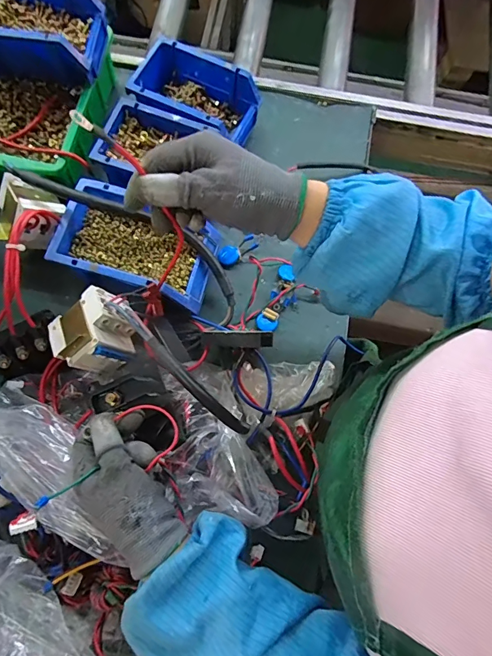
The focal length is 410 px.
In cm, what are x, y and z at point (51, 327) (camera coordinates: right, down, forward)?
(-21.6, 0.0, 43.5)

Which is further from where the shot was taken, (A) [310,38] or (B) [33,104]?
(A) [310,38]

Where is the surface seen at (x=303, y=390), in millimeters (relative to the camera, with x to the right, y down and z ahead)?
(64, 72, 463)

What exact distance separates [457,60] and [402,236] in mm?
1619

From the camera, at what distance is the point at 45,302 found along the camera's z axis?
52.1 cm

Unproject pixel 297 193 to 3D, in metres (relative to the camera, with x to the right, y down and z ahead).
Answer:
(0.039, -0.105, 0.328)

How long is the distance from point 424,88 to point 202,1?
1125 mm

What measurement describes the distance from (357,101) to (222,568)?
674 mm

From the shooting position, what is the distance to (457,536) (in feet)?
0.658

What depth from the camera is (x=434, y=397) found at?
249mm

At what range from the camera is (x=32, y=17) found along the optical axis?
0.514 metres

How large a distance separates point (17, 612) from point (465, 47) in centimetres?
198.3

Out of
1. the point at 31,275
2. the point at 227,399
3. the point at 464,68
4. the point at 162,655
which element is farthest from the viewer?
the point at 464,68

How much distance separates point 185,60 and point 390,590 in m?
0.646

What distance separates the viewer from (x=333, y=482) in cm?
29.4

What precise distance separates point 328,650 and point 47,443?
0.298 meters

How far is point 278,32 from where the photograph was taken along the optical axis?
1.618 metres

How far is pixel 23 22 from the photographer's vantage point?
510mm

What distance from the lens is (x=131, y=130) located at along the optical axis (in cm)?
54.0

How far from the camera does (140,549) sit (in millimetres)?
313

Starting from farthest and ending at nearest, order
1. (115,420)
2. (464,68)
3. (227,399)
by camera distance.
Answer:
(464,68), (227,399), (115,420)

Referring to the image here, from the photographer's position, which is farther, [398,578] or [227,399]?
[227,399]

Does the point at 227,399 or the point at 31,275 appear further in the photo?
the point at 31,275
